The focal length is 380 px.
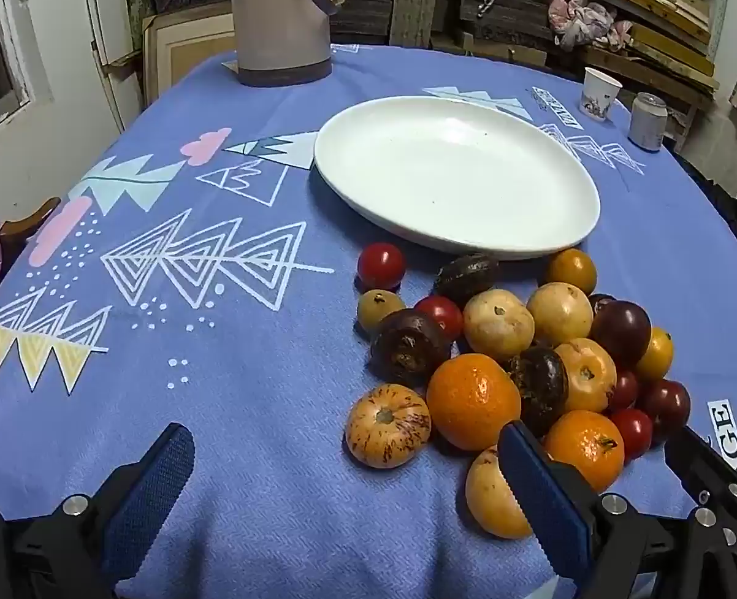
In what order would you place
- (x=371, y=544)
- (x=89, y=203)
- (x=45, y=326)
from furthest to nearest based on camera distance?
1. (x=89, y=203)
2. (x=45, y=326)
3. (x=371, y=544)

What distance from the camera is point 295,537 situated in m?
0.144

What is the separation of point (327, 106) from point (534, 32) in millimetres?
1284

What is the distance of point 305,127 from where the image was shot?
400 mm

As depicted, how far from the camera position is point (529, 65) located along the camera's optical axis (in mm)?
1223

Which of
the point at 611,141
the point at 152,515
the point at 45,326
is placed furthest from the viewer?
the point at 611,141

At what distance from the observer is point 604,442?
0.468 feet

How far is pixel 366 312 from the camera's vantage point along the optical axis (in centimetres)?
21.2

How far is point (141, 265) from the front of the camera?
0.825ft

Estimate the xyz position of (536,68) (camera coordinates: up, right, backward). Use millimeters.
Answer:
(943, 692, -1219)

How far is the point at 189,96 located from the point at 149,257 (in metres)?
0.375

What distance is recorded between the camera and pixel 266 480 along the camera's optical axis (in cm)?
16.4

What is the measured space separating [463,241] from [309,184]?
160 mm

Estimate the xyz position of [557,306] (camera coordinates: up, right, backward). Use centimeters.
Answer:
(-0.3, 11.2, -20.4)

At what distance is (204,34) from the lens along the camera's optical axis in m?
1.125

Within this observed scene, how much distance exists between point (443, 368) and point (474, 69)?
26.26 inches

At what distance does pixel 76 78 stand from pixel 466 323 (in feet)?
5.170

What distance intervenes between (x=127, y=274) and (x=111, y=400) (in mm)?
106

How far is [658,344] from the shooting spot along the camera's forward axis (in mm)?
187

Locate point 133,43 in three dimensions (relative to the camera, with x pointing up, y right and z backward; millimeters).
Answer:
(1142, -994, -1118)

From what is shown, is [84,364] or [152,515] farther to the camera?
[84,364]

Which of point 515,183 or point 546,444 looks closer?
point 546,444

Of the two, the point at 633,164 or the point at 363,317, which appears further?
the point at 633,164
